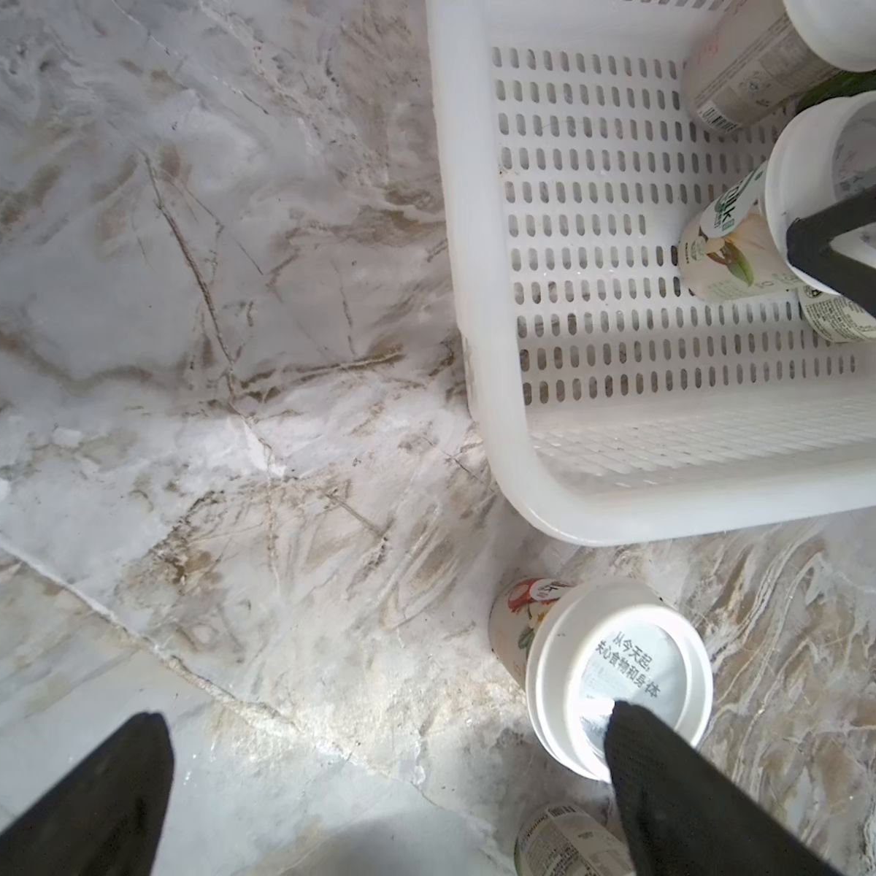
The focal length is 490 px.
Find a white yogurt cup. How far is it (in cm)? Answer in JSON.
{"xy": [595, 646], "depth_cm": 17.5}
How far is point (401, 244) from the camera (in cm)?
23.7
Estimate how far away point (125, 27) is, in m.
0.210
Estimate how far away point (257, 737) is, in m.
0.223
